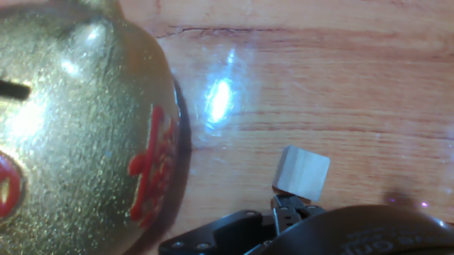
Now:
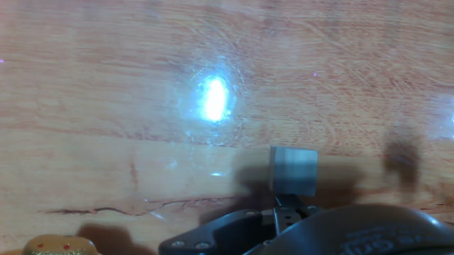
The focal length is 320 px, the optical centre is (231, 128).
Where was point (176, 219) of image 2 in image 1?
[195, 44]
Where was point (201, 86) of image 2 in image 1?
out of view
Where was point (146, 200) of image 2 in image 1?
[167, 24]
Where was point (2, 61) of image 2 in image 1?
out of view
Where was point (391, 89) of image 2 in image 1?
out of view
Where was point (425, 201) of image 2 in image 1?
[437, 50]
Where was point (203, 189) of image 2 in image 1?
[222, 19]
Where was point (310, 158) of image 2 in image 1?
moved
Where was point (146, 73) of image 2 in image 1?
out of view
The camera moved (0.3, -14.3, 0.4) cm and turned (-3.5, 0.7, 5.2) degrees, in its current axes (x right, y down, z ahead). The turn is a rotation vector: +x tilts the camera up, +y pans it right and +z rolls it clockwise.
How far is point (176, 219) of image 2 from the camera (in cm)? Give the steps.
Same point in image 1: (195, 44)
Lens distortion: small
Corrected for the turn = (195, 44) rotated by (3.5, -0.7, -5.2) degrees = (182, 27)
Disparity in y = 27 - 219 = -192 px
Pixels from centre = 27 - 128 = -101 px
Depth = (focal length * move down - pixels from centre * move ahead) / disparity = (320 * (-14.3) - (-101) * 0.4) / (-192) = (-4576 - (-40.4)) / (-192) = -4535.6 / (-192) = 23.6 cm
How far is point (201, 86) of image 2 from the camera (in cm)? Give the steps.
Same point in image 1: out of view, so can't triangulate
Estimated depth ≈ 24.0 cm
